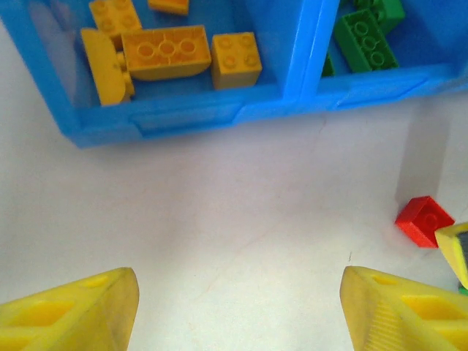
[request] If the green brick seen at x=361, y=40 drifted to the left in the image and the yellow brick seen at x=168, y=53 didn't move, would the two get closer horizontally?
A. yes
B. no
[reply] A.
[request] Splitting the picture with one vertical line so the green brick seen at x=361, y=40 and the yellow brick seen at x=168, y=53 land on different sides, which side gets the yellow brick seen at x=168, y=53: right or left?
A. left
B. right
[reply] A.
